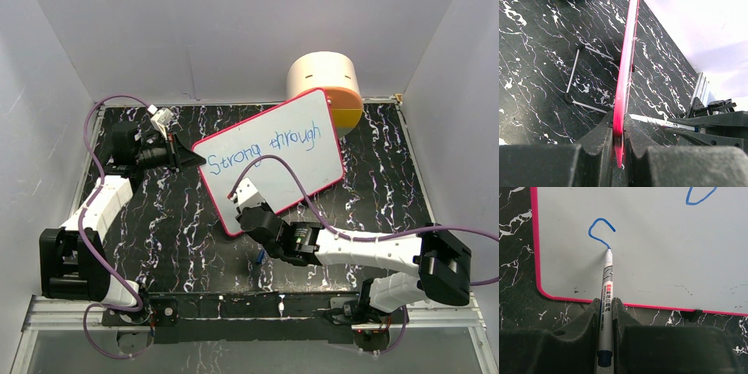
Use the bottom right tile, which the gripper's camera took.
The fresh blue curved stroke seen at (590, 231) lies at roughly 184 mm from the camera.
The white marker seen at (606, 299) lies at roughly 139 mm from the camera.
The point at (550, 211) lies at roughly 164 mm from the camera.
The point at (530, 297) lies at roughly 249 mm from the camera.
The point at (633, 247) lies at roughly 205 mm from the camera.
